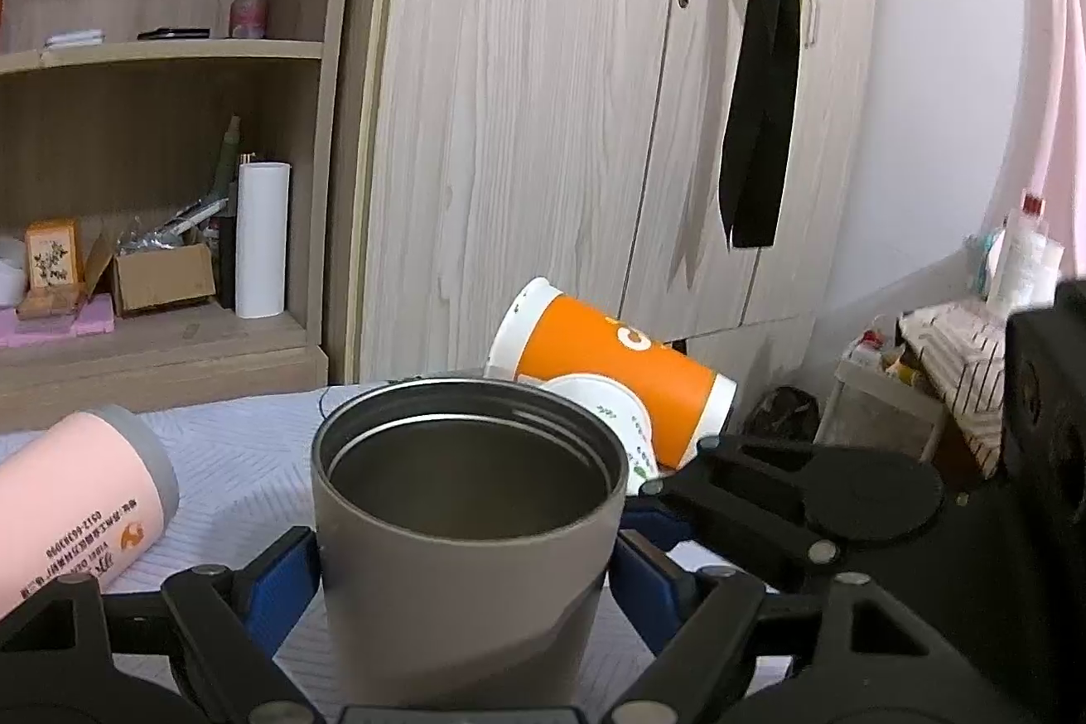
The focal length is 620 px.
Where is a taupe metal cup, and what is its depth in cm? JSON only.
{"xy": [466, 502], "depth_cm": 16.8}
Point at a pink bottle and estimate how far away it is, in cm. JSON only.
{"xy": [89, 494], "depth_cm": 18.5}
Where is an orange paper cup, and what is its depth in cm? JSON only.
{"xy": [549, 337], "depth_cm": 34.3}
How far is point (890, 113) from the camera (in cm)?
99.2
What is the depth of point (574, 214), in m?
0.71
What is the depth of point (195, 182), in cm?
76.4
